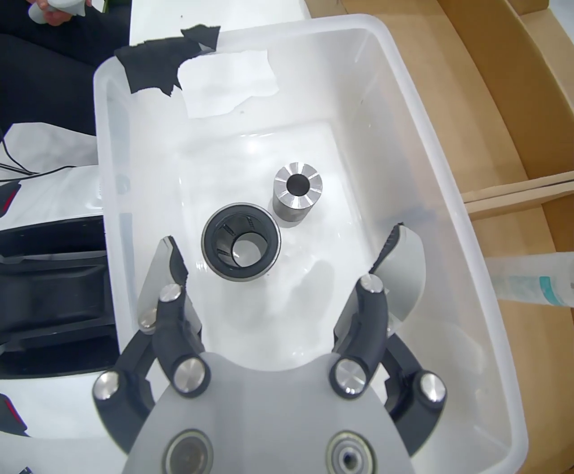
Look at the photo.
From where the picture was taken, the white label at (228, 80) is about 15.7 centimeters away.
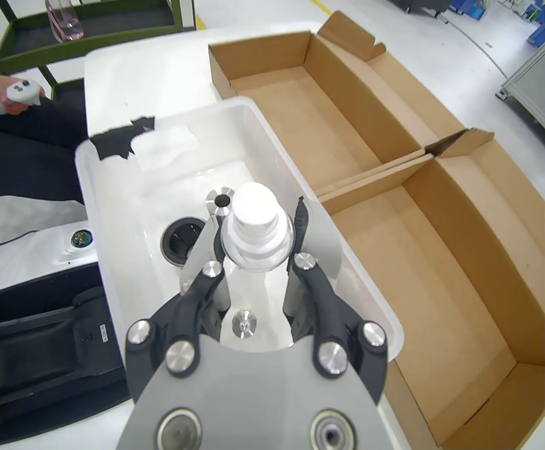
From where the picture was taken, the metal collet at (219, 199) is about 23.7 centimeters away.
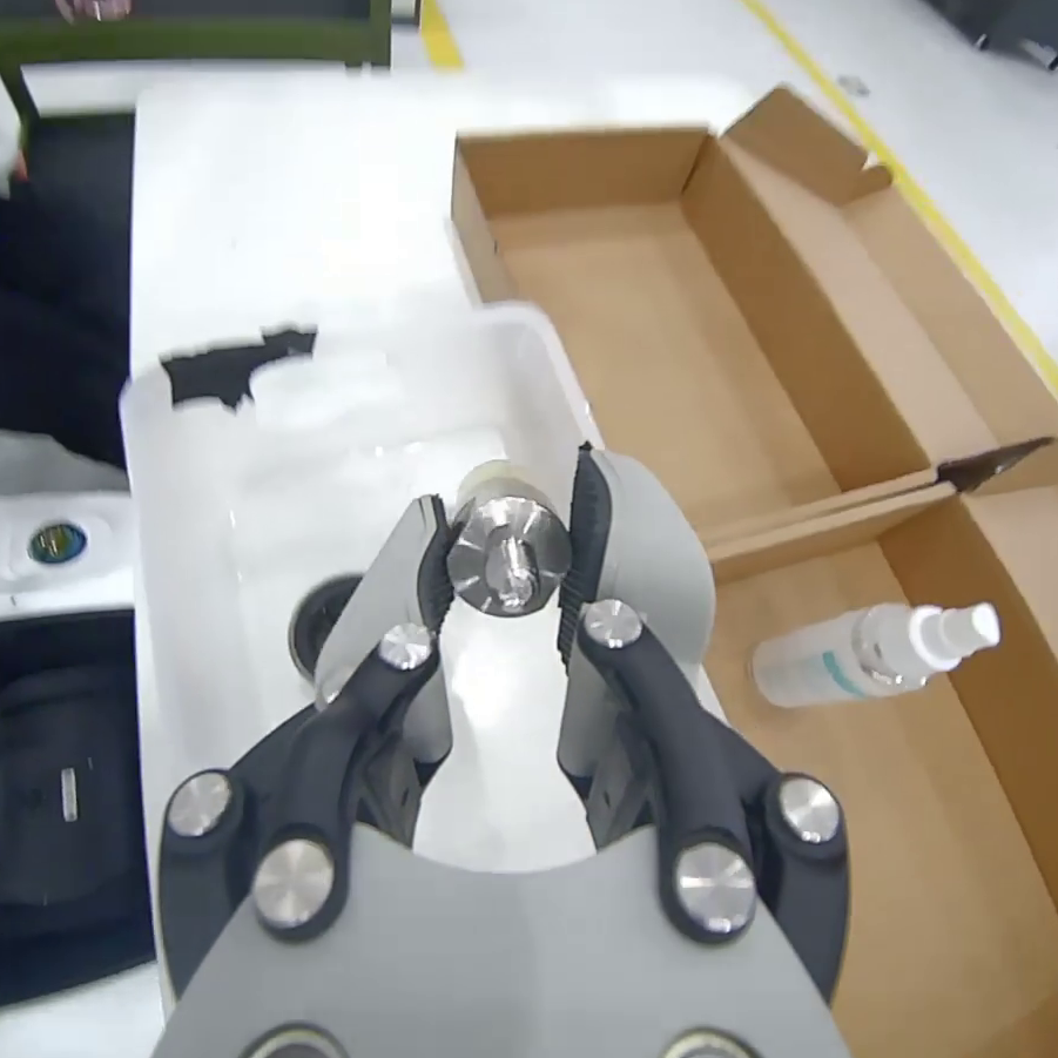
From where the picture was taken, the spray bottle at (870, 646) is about 23.6 centimeters away.
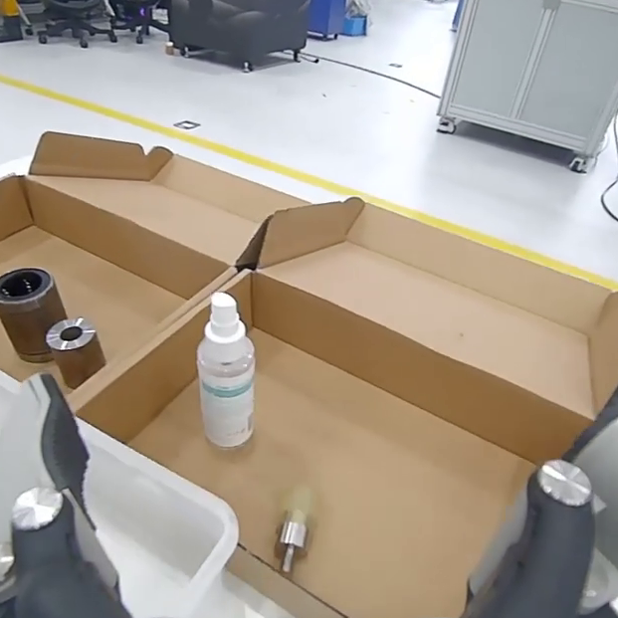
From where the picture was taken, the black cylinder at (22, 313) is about 39.1 centimeters away.
